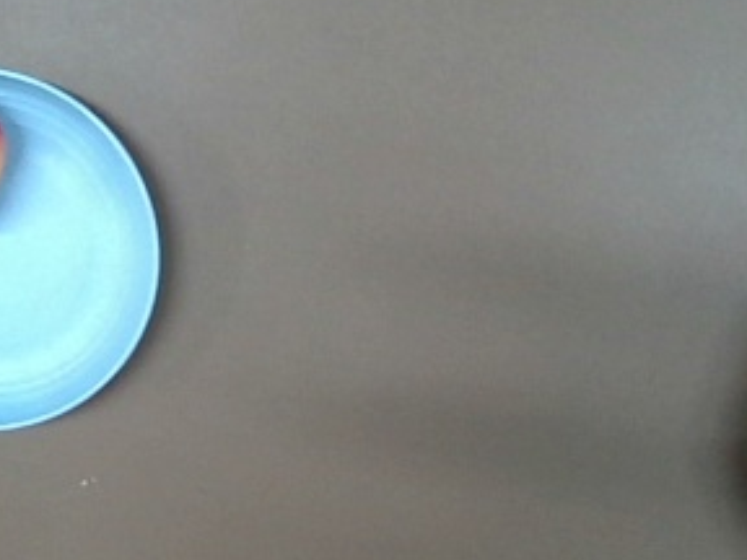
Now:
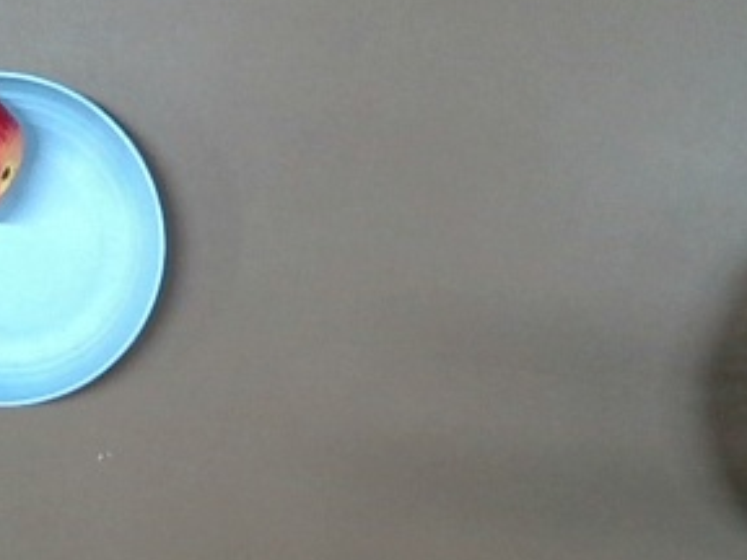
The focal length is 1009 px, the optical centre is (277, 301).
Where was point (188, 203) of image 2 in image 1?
[185, 212]
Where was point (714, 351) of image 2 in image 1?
[745, 387]
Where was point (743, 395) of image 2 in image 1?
out of view
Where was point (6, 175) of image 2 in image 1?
out of view
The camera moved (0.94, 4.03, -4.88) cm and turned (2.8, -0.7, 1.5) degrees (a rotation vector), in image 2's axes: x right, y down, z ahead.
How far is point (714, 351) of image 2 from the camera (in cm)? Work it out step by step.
In image 1: (745, 387)
Lens distortion: small
Without the rotation = (745, 387) rotated by (-2.8, 0.7, -1.5) degrees = (765, 425)
Parallax in y = 425 − 351 = 74 px
Pixels from centre = 425 − 301 = 124 px
Depth = (focal length × move down − pixels from centre × move ahead) ÷ parallax = (1009 × 4.03 − 124 × (-4.88)) ÷ 74 = (4066.27 − (-605.12)) ÷ 74 = 4671.39 ÷ 74 = 63.1 cm
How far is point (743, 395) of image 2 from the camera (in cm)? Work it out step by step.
In image 1: out of view, so can't triangulate
Depth by eye ≈ 63.2 cm
